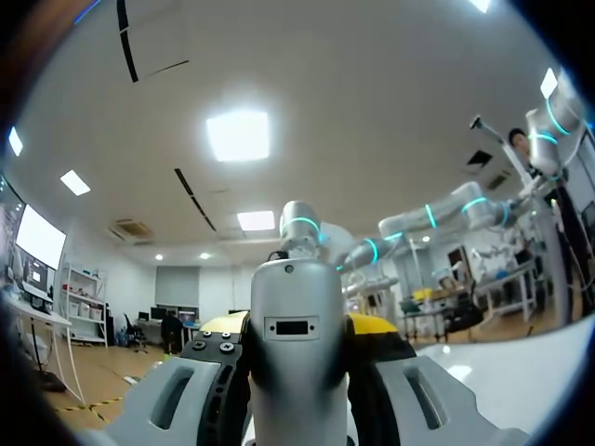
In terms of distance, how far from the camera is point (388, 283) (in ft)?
6.460

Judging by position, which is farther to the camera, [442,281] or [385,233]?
[442,281]

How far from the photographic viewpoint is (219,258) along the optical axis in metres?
4.508

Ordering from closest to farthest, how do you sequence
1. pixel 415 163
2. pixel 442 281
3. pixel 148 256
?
pixel 415 163 < pixel 442 281 < pixel 148 256

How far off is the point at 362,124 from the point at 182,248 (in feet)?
13.768

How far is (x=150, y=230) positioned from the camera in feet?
10.179

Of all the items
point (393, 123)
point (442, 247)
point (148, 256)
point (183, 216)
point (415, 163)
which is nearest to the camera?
point (393, 123)

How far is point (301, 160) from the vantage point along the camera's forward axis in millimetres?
2254

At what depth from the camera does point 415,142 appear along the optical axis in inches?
79.93

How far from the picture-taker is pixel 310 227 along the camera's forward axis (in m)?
0.489

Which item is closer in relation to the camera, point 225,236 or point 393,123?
point 393,123

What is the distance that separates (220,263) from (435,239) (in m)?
5.978

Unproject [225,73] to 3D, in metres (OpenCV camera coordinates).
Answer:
(-0.626, -1.277, 1.141)

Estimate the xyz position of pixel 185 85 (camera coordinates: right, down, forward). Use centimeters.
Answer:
(-99.5, -123.0, 111.8)

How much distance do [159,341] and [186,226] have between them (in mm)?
3261

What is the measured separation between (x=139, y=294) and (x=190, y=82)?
5.132 m

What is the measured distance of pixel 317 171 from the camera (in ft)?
8.052

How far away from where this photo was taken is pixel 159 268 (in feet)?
14.378

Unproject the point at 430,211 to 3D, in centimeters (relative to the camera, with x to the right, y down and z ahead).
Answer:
(51.1, -7.4, 66.1)

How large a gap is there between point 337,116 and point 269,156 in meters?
0.886

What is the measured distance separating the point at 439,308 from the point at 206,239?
4.177 meters

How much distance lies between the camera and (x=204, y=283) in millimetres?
4429

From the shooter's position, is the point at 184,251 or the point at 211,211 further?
the point at 184,251
